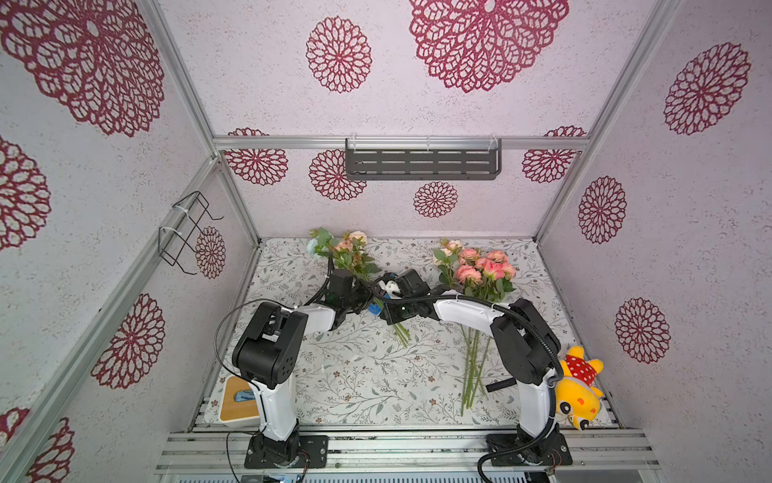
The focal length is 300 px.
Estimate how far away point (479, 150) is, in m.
0.986
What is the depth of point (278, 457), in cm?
68.3
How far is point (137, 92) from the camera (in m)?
0.679
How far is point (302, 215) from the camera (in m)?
1.174
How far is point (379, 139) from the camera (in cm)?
93.2
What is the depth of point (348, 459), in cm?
74.6
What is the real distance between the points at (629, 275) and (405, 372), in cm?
68.6
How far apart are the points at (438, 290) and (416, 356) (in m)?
0.286
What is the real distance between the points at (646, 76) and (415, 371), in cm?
100.2
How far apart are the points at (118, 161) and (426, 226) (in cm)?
95.4
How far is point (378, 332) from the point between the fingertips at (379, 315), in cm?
6.6
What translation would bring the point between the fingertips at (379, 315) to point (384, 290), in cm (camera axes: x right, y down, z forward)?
1.4, -8.5, -5.4
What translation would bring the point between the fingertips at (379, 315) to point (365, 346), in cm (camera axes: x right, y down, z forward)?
-4.4, 9.7, -0.3
